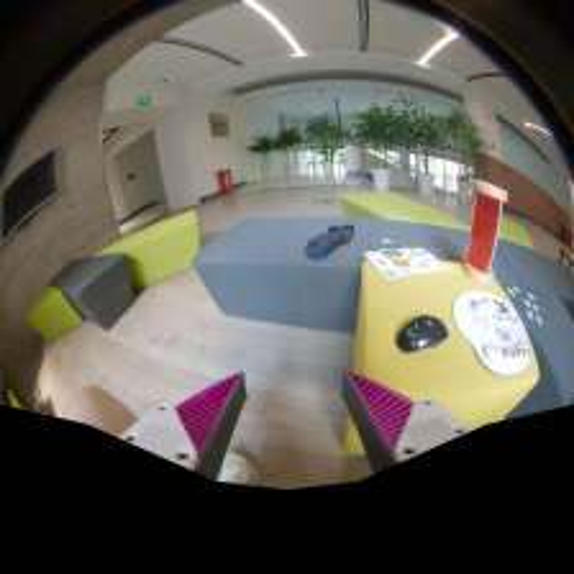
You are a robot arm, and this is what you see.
**Question:** What's the z-distance of the yellow table at <390, 313> from the camera?
**Answer:** approx. 39 cm

**Question:** is the camera less than 30 cm away from the white paper at <401, 260>
**Answer:** nope

**Question:** How far back from the lens is the spot at pixel <234, 206>?
**Answer:** approx. 351 cm

**Question:** So which is further, the spot at pixel <357, 183> or the black computer mouse at <421, 334>?
**Answer:** the spot at pixel <357, 183>

**Question:** Which of these is closer to the viewer: the spot at pixel <262, 344> or the spot at pixel <257, 201>?
**Answer:** the spot at pixel <262, 344>

**Question:** Which has the larger depth value, the spot at pixel <160, 254> or the blue carpet at <270, 265>?
**Answer:** the spot at pixel <160, 254>

**Question:** How far is the spot at pixel <201, 211> from me, looking through this camera?
**Answer:** approx. 367 cm

**Question:** What depth would a depth sensor at the camera report for the spot at pixel <116, 285>?
**Answer:** approx. 111 cm

